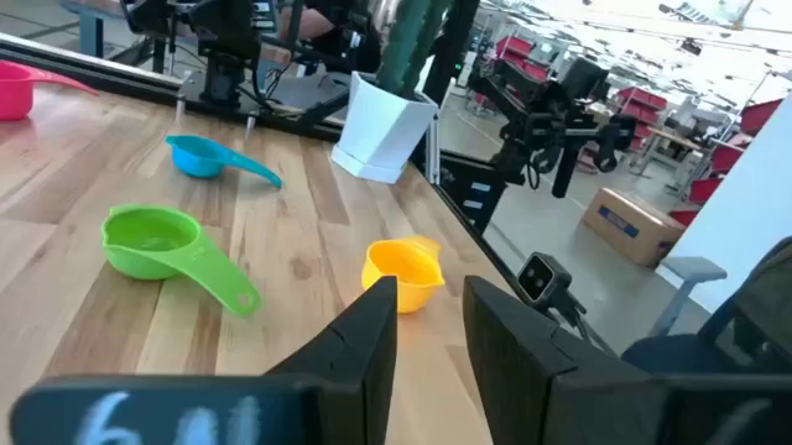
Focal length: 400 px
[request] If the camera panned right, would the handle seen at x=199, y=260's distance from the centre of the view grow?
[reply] yes
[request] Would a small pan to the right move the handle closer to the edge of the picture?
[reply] yes
